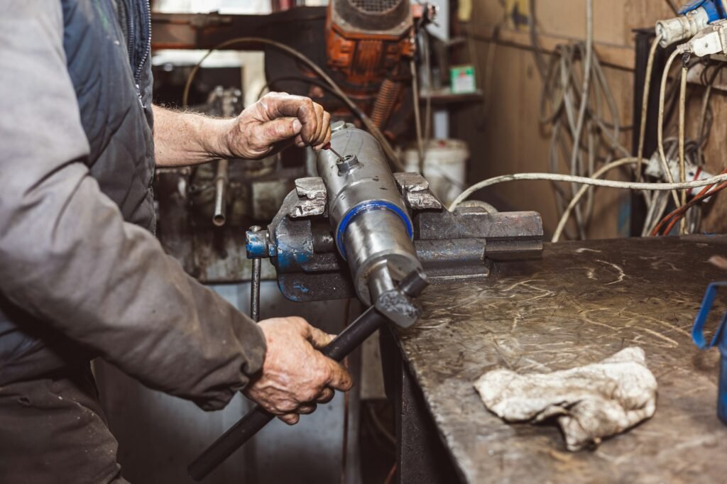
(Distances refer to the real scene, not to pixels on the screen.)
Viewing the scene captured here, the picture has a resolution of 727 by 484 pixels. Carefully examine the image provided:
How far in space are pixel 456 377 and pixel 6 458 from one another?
0.68 metres

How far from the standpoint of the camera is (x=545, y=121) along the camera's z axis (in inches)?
121

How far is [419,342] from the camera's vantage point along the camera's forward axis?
3.24ft

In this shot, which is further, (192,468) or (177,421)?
(177,421)

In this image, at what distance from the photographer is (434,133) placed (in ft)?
13.6

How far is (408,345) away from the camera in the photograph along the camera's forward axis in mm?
978

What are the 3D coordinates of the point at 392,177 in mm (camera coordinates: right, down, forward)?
(51, -113, 1235)

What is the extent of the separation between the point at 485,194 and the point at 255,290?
115 inches

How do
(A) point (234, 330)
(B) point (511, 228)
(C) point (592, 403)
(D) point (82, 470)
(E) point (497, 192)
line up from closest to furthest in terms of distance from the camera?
(C) point (592, 403), (A) point (234, 330), (D) point (82, 470), (B) point (511, 228), (E) point (497, 192)

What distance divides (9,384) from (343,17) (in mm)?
1434

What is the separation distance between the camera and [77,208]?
2.44ft

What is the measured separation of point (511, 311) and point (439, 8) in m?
2.99

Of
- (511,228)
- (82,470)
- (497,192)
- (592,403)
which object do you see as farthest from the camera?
(497,192)

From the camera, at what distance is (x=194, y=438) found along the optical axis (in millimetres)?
2182

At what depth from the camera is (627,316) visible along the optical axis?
41.6 inches

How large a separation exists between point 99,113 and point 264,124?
444mm

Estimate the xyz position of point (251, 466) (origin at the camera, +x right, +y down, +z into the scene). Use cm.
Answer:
(-35, 69, 220)

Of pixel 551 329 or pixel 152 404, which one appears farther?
pixel 152 404

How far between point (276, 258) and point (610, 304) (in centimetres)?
56

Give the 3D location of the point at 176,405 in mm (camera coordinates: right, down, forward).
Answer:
(-561, 491, 2135)

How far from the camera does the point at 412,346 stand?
3.20 ft

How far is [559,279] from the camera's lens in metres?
1.22

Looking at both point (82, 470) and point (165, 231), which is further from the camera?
point (165, 231)
